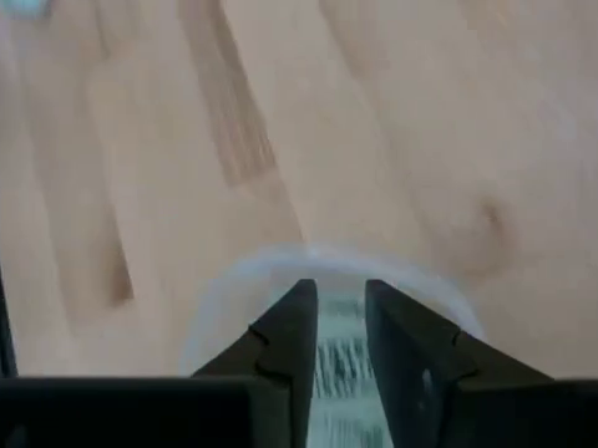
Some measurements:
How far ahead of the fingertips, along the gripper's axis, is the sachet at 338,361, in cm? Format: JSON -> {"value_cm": 3.4}
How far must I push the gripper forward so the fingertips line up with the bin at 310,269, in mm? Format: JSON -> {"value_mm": 60}
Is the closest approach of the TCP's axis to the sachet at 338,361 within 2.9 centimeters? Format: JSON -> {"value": false}
